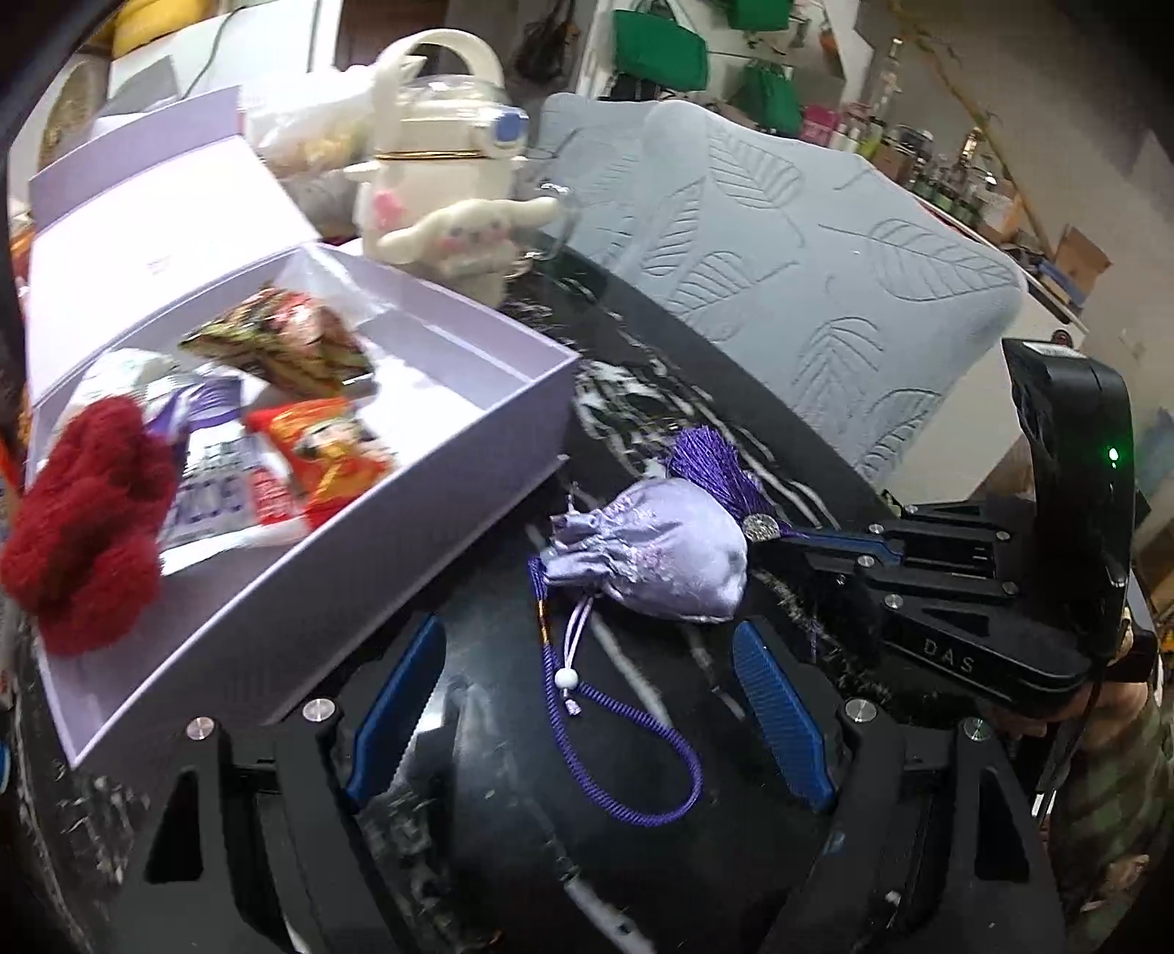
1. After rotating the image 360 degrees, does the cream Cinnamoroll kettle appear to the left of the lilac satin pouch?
yes
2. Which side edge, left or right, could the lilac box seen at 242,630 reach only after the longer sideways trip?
right
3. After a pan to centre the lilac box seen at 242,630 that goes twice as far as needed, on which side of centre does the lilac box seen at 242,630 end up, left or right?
right
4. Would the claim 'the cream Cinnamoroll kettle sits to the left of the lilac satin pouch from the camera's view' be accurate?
yes
